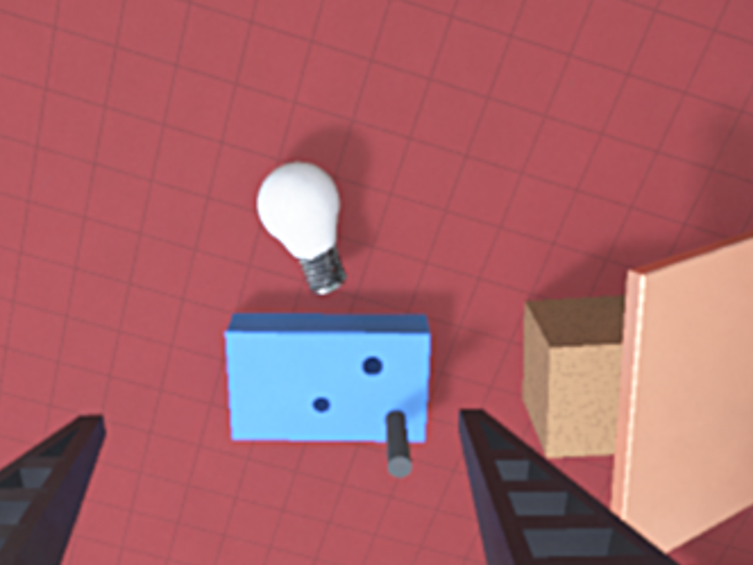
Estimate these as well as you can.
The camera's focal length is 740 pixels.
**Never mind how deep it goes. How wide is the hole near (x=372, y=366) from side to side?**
About 8mm

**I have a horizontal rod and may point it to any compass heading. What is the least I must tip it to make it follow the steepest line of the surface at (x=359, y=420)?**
About 0 degrees

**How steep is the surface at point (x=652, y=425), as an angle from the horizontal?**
About 30 degrees

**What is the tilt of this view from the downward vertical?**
About 22 degrees

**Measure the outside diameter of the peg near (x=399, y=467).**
About 8mm

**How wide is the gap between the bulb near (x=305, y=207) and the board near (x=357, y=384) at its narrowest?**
About 14mm

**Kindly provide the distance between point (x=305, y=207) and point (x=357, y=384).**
About 70mm

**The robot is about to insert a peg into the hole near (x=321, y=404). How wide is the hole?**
About 7mm

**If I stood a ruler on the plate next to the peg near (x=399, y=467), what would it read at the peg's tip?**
About 29mm

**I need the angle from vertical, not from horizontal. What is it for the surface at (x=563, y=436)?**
About 90 degrees

